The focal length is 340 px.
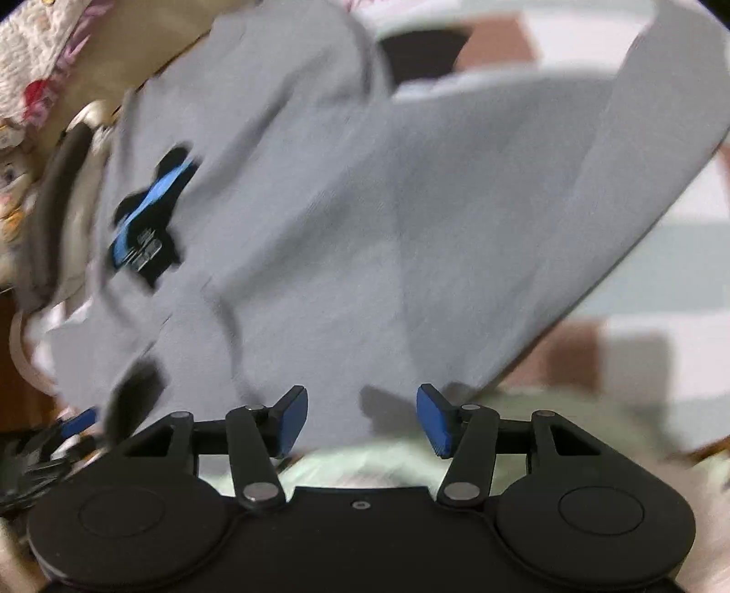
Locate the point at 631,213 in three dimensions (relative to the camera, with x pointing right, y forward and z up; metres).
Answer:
(0.171, 0.158, 0.064)

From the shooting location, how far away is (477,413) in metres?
0.095

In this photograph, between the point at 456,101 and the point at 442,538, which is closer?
the point at 442,538

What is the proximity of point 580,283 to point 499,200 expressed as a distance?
0.073 metres

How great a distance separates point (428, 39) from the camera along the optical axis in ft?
0.737

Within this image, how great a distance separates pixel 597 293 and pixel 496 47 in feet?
0.705

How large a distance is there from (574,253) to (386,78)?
0.200 metres

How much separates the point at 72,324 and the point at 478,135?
628mm

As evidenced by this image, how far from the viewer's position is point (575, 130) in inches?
6.87

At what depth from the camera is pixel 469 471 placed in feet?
0.205

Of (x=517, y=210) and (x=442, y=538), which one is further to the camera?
(x=517, y=210)

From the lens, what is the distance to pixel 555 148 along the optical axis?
181 mm

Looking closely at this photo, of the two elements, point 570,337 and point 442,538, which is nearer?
point 442,538

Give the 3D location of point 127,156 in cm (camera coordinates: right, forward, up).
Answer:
(-35.4, 37.9, 23.7)

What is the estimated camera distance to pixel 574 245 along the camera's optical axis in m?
0.175

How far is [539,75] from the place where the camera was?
18.4 cm

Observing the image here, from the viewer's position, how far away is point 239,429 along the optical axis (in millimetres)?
82
